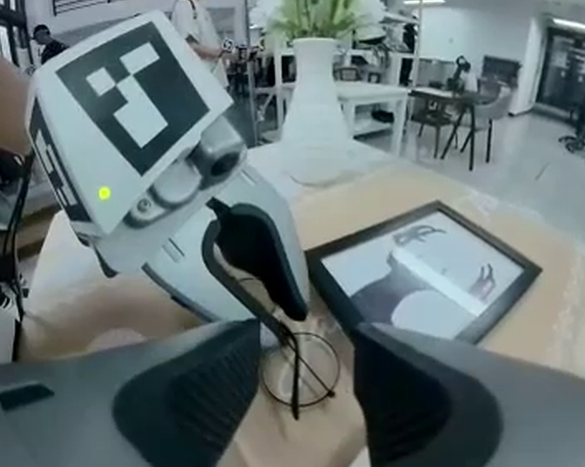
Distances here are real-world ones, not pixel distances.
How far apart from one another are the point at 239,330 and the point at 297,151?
29.6cm

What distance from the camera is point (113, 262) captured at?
10.8 cm

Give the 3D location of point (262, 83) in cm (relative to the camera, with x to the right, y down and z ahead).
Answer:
(-32.7, -150.9, 224.2)

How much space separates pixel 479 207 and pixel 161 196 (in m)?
0.38

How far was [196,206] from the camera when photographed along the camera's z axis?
5.44 inches

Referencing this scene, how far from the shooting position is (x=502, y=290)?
18.4cm

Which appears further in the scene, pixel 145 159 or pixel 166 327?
pixel 166 327

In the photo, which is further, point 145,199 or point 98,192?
point 145,199

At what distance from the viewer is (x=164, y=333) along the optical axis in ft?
0.64

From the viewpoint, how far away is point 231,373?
8.9 cm

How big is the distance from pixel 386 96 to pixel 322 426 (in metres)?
1.64

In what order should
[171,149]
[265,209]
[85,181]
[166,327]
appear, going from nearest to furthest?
[85,181] < [171,149] < [265,209] < [166,327]

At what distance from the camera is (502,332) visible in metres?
0.16

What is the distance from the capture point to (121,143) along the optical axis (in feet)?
0.28

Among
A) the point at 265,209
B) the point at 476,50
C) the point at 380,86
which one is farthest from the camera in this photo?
the point at 476,50

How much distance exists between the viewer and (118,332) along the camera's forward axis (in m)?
0.20

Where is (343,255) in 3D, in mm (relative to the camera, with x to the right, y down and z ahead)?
(50, 22, 240)

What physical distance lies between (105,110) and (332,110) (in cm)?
29.5

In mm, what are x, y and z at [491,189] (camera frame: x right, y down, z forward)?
(1773, -348, 1806)

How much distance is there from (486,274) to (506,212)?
154 millimetres

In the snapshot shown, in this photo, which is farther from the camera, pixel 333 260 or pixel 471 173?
pixel 471 173

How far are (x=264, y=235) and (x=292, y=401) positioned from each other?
113 millimetres

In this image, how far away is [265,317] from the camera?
157mm
